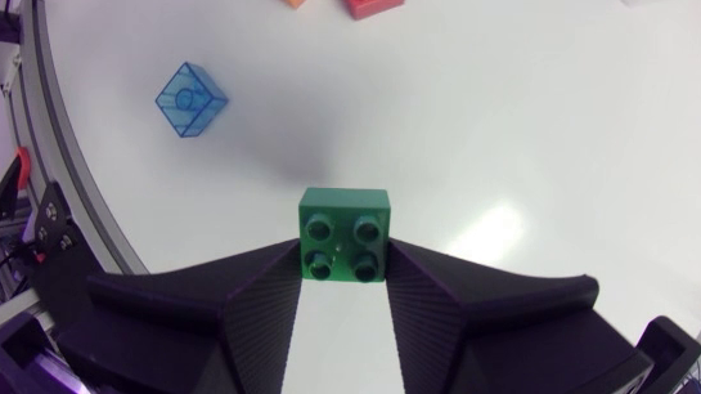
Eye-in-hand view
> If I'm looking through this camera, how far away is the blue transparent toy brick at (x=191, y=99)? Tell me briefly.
14.6 centimeters from the camera.
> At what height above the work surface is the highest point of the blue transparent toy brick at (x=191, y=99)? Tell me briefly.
Its top is 2.3 centimeters up.
